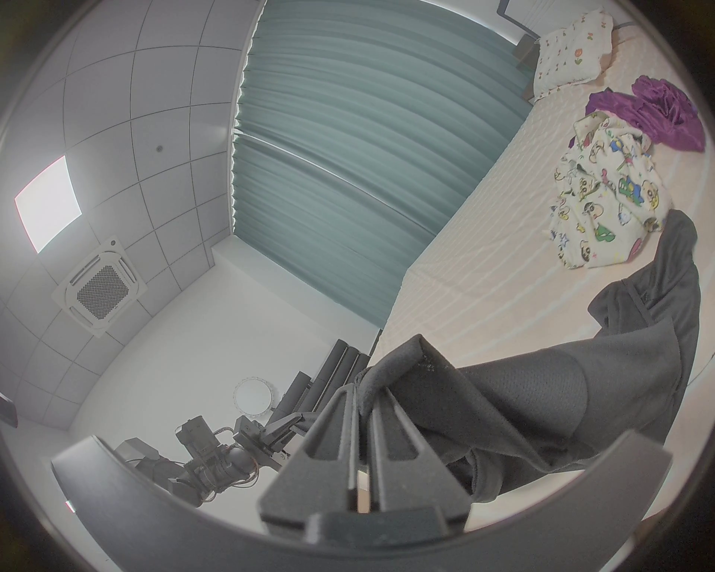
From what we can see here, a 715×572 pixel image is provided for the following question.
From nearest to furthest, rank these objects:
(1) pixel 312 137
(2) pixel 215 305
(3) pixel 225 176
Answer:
1. (1) pixel 312 137
2. (3) pixel 225 176
3. (2) pixel 215 305

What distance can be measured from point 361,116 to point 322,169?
61.0 cm

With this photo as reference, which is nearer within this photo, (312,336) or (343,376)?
(343,376)

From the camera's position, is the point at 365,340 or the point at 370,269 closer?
the point at 370,269

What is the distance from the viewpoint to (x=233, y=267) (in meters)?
2.550

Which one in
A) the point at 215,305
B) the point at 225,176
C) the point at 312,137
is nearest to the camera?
the point at 312,137

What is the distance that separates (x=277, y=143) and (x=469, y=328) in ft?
7.348

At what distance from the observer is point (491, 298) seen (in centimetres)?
42.4

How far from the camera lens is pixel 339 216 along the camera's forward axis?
6.379ft

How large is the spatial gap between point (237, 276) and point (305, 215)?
4.987 ft

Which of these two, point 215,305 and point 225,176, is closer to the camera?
point 225,176

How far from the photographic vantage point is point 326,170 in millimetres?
1642

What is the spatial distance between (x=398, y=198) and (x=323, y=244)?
1.047 metres

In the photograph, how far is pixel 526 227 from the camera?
15.84 inches

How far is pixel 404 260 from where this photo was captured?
6.484ft

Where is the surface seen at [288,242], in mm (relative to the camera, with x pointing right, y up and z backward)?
(-903, 591, -2452)

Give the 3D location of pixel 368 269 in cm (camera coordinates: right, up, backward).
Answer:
(13.3, 20.3, -225.1)

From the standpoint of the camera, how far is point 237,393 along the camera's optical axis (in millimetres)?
1961

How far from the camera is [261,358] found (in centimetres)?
230.7

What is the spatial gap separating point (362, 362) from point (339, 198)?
2009 mm

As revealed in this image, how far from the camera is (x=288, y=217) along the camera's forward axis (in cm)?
218.6

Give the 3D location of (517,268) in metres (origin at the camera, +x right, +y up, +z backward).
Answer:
(0.382, 0.044, -0.377)

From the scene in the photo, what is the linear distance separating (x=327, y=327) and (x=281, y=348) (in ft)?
2.282
